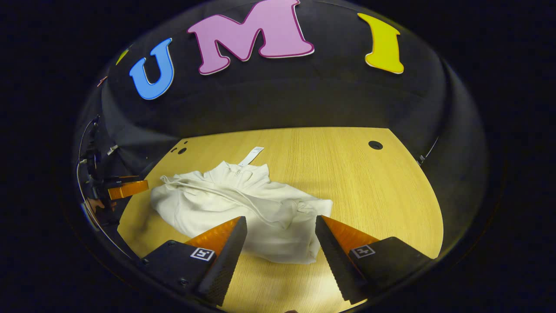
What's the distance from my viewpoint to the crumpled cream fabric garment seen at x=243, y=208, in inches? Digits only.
10.7
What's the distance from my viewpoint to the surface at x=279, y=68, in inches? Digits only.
14.2
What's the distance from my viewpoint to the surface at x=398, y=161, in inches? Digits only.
13.1
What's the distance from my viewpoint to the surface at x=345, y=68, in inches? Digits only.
12.9
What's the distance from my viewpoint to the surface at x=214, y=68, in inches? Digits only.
12.9
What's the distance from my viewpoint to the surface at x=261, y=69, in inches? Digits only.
14.4
